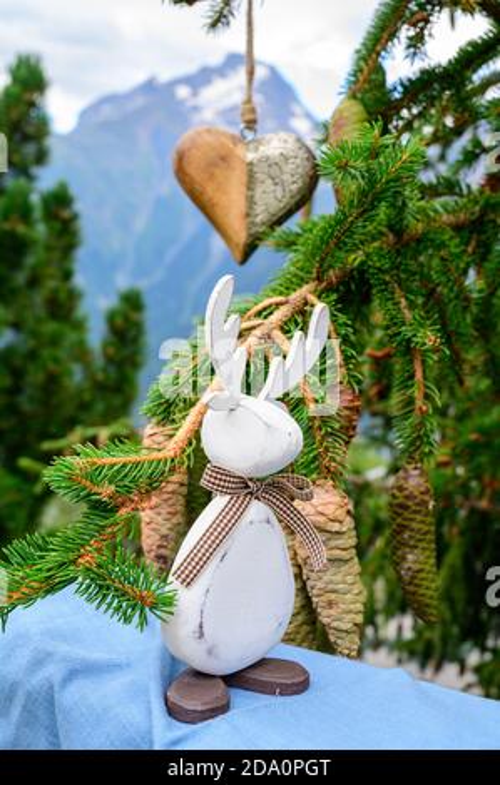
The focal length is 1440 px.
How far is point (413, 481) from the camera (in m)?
0.893
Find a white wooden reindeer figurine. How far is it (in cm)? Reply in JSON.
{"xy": [243, 533], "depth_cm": 81.4}
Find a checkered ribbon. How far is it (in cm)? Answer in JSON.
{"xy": [239, 505], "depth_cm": 81.7}
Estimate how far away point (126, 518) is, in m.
0.779
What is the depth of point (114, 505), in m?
0.782
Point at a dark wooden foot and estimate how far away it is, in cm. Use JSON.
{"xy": [271, 677], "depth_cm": 82.7}
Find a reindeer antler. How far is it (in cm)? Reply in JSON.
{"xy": [224, 344], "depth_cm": 76.3}
